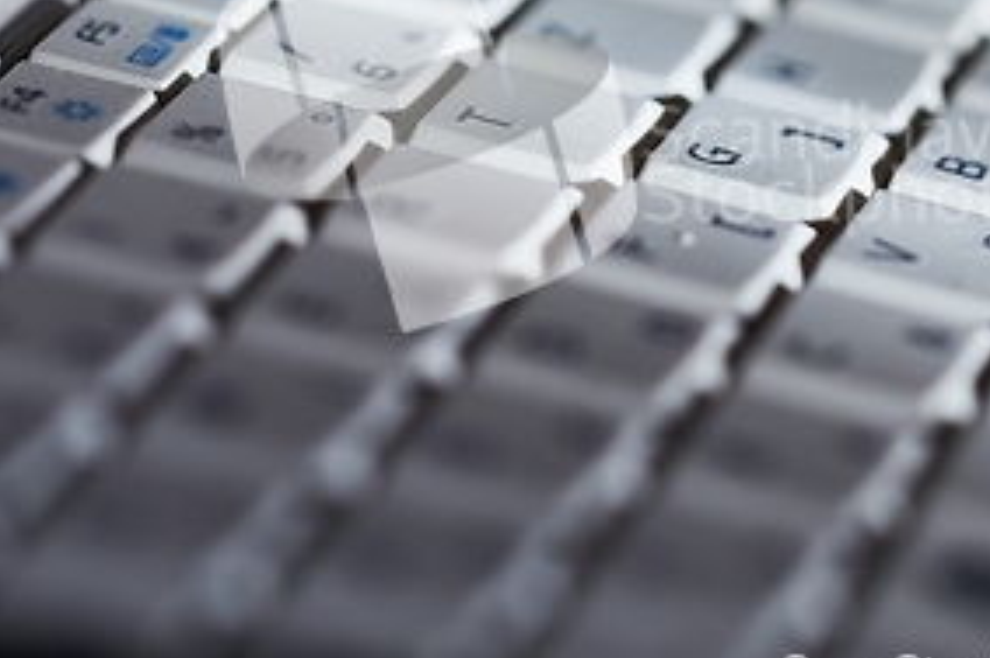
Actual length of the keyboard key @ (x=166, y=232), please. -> around 1.6 cm
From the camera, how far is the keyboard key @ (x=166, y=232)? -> around 17.6 cm
